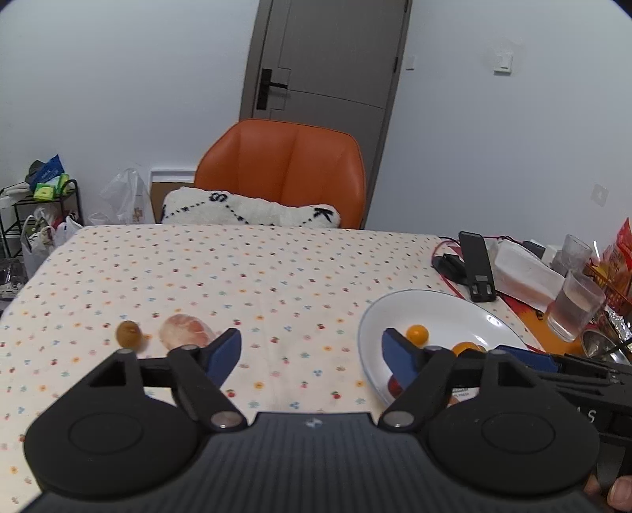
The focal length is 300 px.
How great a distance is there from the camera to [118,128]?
1.245 metres

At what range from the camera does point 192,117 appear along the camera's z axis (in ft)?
4.461

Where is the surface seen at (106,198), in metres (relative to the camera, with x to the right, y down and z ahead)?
(-1.044, -0.330, 1.189)

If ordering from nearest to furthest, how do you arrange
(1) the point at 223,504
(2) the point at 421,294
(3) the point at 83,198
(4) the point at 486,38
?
(1) the point at 223,504 → (2) the point at 421,294 → (4) the point at 486,38 → (3) the point at 83,198

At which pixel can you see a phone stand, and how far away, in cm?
[476, 264], 42.0 cm

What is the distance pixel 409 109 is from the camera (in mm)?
1429

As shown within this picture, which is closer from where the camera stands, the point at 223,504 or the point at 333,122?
the point at 223,504

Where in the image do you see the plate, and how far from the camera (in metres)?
(435, 304), 0.320 metres

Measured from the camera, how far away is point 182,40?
1.102 metres

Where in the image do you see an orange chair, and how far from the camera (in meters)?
[284, 170], 0.803 meters

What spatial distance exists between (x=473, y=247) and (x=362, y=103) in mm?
1445

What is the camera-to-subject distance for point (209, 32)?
3.672 ft

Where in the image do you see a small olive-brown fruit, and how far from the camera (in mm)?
(128,334), 220 mm

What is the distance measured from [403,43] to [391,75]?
0.248 meters

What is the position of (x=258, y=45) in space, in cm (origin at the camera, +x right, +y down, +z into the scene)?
(-29.6, -116.2, 122.6)

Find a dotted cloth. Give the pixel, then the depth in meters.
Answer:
(257, 276), 0.367 meters

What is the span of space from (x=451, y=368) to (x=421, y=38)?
1.818 meters

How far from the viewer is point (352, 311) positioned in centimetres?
33.7

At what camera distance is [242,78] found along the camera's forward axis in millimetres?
1318

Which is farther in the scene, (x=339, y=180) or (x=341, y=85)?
(x=341, y=85)

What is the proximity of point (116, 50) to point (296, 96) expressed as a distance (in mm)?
1098

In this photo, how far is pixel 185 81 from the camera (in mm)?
1240
